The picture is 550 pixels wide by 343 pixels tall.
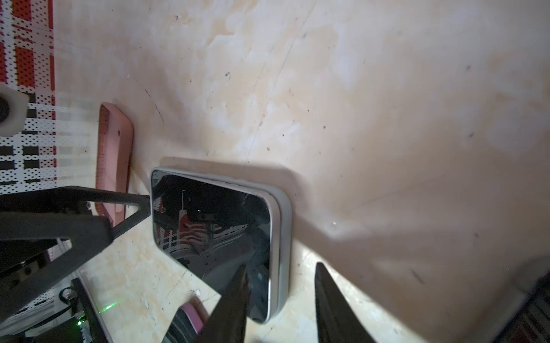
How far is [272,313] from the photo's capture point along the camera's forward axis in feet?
0.352

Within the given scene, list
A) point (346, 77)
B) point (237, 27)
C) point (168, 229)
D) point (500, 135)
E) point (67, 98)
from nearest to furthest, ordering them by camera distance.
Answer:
point (500, 135), point (346, 77), point (237, 27), point (168, 229), point (67, 98)

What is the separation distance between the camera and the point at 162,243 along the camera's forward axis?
16.9 cm

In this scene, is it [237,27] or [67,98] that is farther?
[67,98]

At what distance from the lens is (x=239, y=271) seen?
0.084m

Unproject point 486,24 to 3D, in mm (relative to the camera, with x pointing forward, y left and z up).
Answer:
(65, -71, 46)

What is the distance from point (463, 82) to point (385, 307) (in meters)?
0.094

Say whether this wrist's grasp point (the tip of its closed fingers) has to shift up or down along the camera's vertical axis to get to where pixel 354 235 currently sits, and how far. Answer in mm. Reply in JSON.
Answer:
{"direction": "up", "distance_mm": 19}

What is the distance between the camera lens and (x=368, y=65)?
85mm

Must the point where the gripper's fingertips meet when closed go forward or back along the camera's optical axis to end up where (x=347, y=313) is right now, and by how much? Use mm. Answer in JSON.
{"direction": "back", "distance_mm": 29}

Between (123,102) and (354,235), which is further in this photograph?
(123,102)

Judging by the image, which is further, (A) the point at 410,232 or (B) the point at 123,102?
(B) the point at 123,102

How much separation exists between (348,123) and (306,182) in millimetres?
36

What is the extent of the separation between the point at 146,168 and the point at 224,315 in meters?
0.193

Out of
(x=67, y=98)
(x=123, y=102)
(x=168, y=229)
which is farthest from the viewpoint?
(x=67, y=98)

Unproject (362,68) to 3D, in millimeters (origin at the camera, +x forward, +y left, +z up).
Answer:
(87, -38, 42)

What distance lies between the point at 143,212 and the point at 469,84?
24.8 centimetres

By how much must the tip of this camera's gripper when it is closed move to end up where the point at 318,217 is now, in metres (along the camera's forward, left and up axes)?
(0.010, -0.023, 0.025)

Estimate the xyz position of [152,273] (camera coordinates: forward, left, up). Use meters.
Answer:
(0.217, 0.143, -0.112)

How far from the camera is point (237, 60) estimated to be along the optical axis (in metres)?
0.125

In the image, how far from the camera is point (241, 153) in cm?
12.9

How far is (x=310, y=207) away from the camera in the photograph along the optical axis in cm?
10.6

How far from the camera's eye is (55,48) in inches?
14.06

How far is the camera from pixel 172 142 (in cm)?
17.4

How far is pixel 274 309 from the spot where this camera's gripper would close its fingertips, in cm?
2.8

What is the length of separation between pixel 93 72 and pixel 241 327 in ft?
1.165
